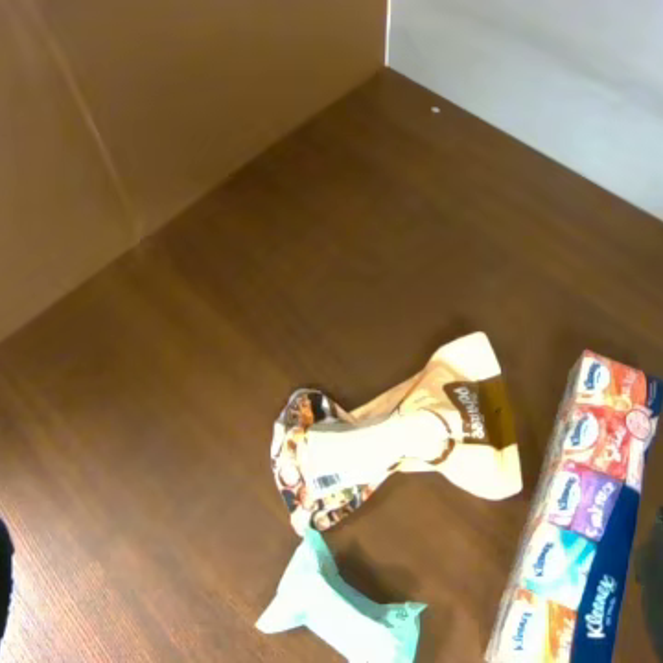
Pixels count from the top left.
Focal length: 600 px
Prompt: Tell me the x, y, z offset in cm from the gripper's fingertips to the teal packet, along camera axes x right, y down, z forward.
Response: [1.6, 18.0, 33.6]

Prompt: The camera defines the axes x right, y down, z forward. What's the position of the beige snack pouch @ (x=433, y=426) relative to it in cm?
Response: [7.4, 8.0, 51.8]

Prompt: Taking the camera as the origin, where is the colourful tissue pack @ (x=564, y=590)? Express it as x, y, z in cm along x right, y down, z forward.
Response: [15.7, 18.7, 43.2]

